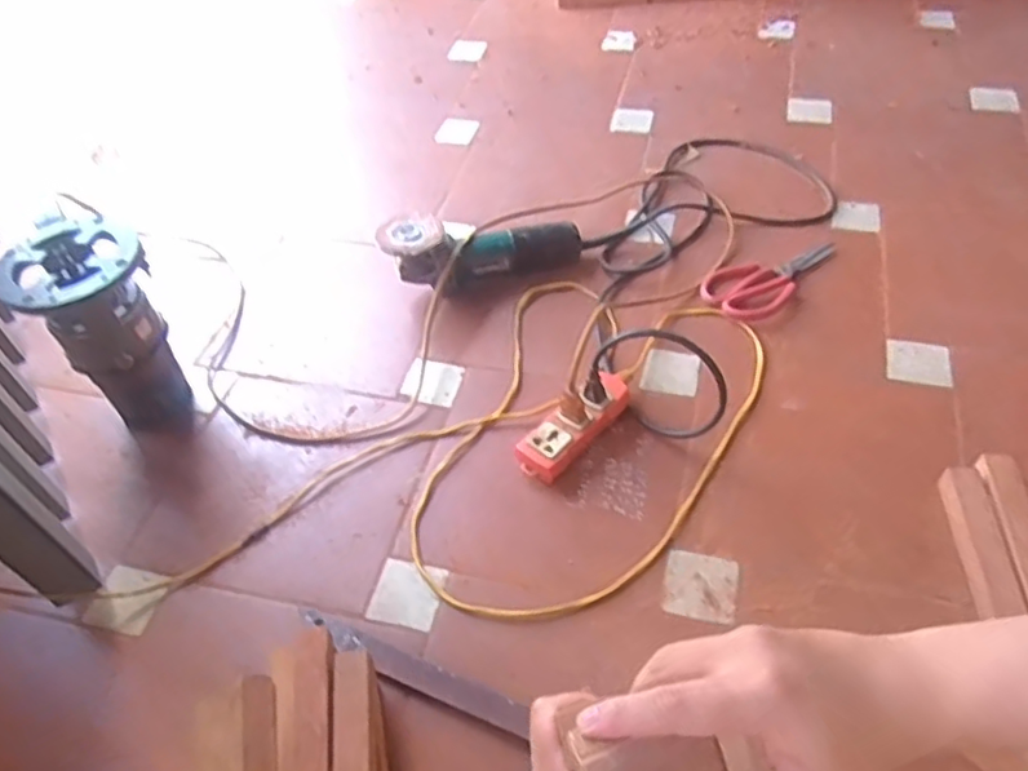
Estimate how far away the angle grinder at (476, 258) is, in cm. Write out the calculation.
Endpoints: (379, 247), (582, 247)
Physical span ≈ 29.3 cm
Span in pixels = 582 - 379 = 203 px
Focal length ≈ 750 px
Distance from the camera = focal length * physical span / span in pixels = 750 * 29.3 / 203 = 108.3 cm
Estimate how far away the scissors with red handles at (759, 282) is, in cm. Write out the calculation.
Endpoints: (700, 286), (833, 255)
Physical span ≈ 19.5 cm
Span in pixels = sqrt((833 - 700)^2 + (286 - 255)^2) = 137 px
Distance from the camera = focal length * physical span / span in pixels = 750 * 19.5 / 137 = 106.8 cm
